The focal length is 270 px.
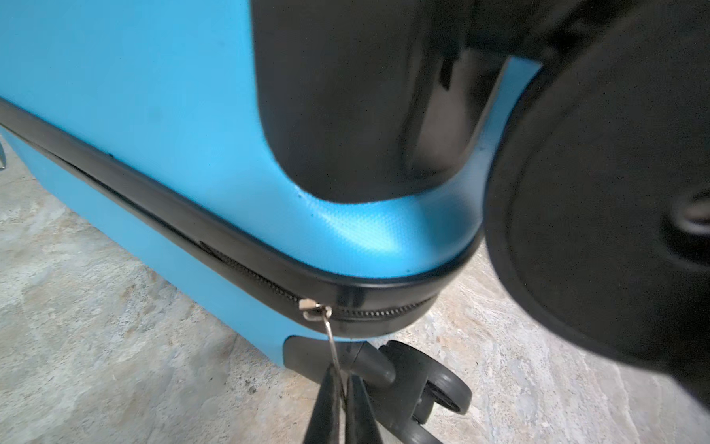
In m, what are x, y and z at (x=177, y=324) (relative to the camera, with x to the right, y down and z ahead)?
(-0.132, 0.071, 0.187)

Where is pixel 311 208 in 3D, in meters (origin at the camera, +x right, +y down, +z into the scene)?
(-0.012, -0.003, 0.069)

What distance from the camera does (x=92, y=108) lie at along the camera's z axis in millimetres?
85

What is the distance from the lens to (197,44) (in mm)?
57

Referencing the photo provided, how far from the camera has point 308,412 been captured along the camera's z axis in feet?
0.56

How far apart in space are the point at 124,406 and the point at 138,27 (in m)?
0.19

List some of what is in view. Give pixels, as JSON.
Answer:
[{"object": "wheel", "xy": [443, 390]}]

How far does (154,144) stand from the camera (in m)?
0.08

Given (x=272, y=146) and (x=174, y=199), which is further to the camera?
(x=174, y=199)

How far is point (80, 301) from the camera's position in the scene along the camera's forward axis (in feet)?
0.59

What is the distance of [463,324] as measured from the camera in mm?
248

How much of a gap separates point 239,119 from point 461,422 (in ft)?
0.75

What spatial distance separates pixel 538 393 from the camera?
8.74 inches

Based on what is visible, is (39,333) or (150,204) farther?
(39,333)

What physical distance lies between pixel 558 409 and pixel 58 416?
0.34 metres

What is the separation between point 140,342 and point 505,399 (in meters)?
0.27

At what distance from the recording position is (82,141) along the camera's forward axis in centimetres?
9.8

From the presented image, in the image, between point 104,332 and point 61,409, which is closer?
point 61,409
